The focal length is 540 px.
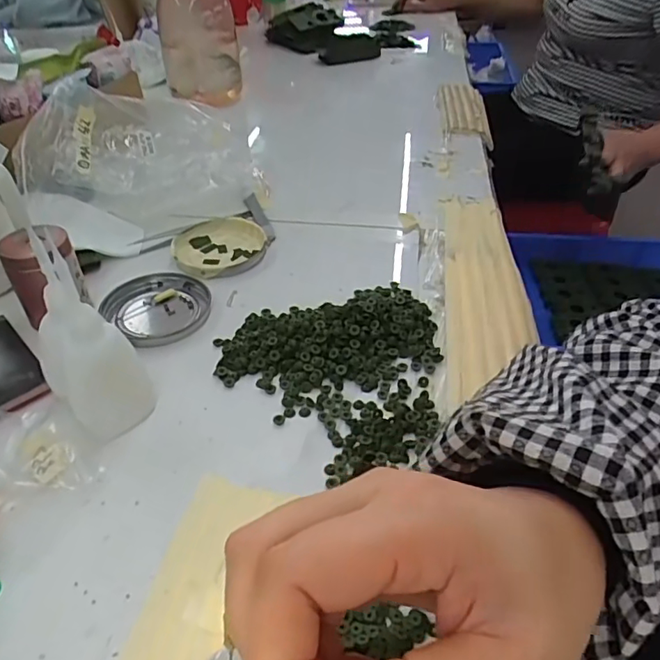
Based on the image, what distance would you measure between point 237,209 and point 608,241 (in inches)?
35.22

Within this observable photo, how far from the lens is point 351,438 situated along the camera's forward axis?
31.4 centimetres

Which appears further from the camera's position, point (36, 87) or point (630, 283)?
point (630, 283)

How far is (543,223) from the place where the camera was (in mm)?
1185

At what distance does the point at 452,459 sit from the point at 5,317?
0.348 meters

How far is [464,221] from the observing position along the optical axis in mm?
514

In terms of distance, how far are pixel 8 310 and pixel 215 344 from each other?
161mm

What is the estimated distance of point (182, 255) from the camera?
46.8cm

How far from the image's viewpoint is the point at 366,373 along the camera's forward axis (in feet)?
1.163

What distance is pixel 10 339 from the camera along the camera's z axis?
37.9 centimetres

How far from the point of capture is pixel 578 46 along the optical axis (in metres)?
1.117

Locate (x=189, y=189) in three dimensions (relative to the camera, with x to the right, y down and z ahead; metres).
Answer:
(-0.138, -0.138, 0.532)

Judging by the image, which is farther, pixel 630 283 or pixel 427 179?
pixel 630 283

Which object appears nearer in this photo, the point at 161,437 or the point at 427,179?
the point at 161,437

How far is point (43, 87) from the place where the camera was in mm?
546

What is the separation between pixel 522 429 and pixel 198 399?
0.210 m

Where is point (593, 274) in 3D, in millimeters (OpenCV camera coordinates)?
(532, -112, 1098)

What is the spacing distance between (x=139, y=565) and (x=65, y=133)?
0.393 meters

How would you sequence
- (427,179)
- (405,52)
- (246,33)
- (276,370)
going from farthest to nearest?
1. (246,33)
2. (405,52)
3. (427,179)
4. (276,370)

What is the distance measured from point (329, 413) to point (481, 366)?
0.109 metres

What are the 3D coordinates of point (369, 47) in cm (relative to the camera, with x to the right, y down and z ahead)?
(6.8, -49.1, 94.5)

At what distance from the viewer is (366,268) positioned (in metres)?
0.496

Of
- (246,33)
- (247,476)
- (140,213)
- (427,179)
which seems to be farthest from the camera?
(246,33)
